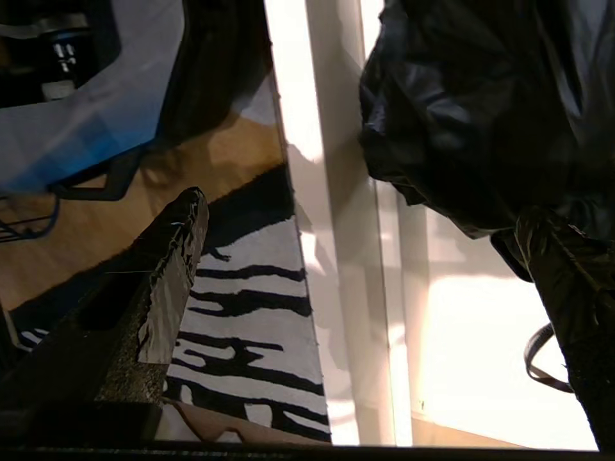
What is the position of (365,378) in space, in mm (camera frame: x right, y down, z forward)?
(34, 87, 243)

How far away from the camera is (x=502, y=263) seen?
0.286m

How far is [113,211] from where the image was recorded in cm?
95.5

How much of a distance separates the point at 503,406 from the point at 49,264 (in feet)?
3.947

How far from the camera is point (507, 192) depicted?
0.184 metres

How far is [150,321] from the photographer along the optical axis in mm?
88

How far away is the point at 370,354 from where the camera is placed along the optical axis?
0.246 meters

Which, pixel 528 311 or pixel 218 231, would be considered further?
pixel 218 231

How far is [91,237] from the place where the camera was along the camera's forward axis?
102.8cm

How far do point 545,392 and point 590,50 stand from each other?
252mm

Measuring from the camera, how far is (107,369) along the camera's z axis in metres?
0.070

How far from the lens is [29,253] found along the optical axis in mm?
1193

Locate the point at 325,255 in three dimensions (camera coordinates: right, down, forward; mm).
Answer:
(9, 12, 204)

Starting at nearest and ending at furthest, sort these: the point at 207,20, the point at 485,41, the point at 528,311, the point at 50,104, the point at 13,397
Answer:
the point at 13,397 < the point at 485,41 < the point at 528,311 < the point at 207,20 < the point at 50,104

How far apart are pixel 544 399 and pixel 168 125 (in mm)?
462

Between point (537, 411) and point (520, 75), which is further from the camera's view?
point (537, 411)

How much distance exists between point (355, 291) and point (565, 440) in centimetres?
23.8

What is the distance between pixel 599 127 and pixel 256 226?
0.624 m

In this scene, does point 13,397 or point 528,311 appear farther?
point 528,311

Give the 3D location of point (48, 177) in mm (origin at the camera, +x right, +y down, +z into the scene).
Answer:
(-373, -77, 607)

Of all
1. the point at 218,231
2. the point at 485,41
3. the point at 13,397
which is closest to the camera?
the point at 13,397

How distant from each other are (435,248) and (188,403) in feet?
3.220

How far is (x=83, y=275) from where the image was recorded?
3.620ft
